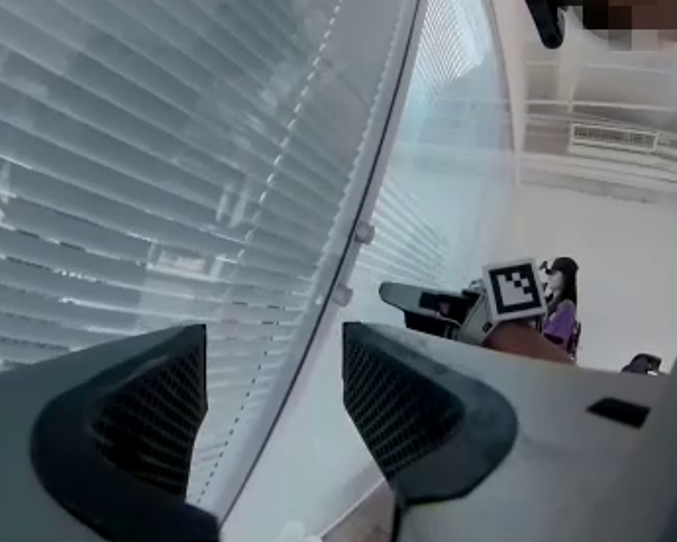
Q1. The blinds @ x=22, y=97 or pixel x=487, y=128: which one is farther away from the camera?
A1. pixel x=487, y=128

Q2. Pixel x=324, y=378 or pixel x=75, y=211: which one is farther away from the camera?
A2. pixel x=324, y=378

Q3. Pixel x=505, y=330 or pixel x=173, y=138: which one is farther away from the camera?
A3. pixel x=505, y=330

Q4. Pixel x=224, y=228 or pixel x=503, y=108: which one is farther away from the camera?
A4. pixel x=503, y=108

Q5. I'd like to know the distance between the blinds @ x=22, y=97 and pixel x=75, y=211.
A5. 9.0 cm

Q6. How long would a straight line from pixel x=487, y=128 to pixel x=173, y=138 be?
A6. 128.9 cm

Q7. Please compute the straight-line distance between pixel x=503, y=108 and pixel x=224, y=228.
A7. 170.5 cm

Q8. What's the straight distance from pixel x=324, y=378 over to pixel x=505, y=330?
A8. 32.2 cm

